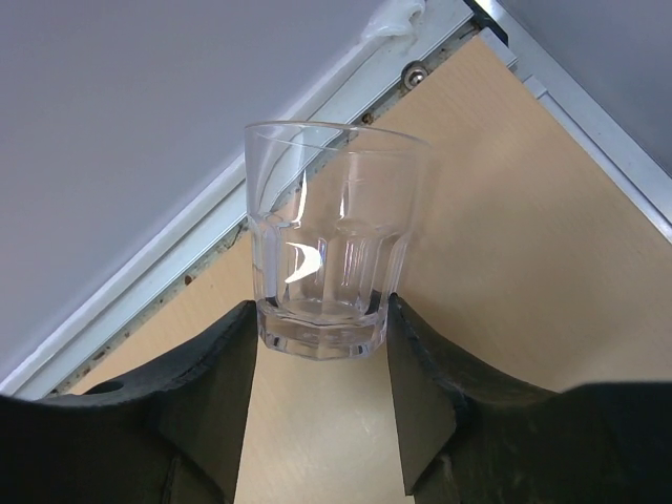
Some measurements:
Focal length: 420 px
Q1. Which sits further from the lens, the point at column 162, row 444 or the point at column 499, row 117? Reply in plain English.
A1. The point at column 499, row 117 sits farther back.

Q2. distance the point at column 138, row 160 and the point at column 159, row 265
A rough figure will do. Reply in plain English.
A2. Just about 79 millimeters.

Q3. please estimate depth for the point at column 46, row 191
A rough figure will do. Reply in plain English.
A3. The depth is 170 millimeters.

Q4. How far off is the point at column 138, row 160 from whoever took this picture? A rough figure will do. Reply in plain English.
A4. Looks like 183 millimeters.

